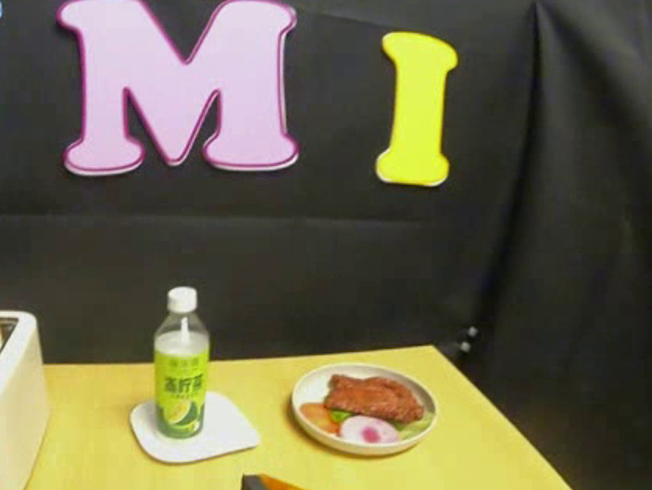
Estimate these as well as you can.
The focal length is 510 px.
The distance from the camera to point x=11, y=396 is 40.9 cm.
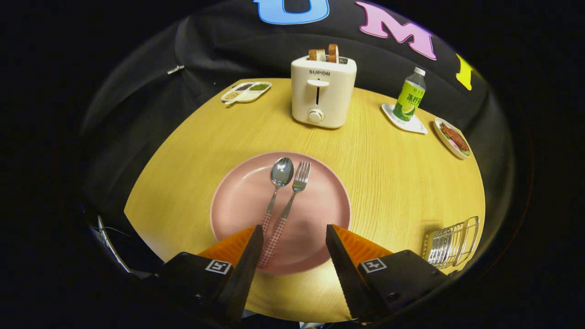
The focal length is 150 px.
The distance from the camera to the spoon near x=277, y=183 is 23.6 cm.
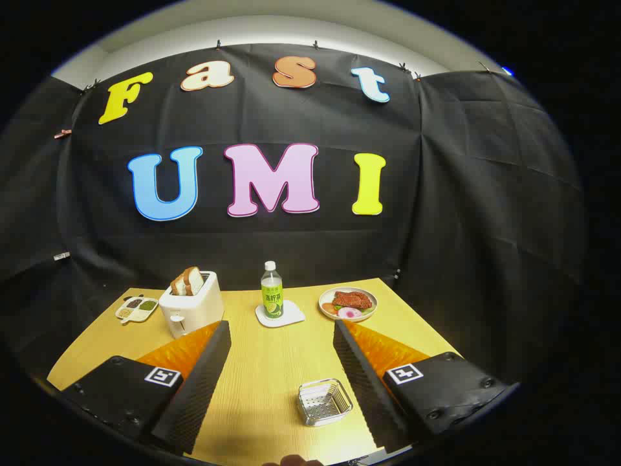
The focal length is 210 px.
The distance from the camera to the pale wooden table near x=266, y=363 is 41.4 cm.
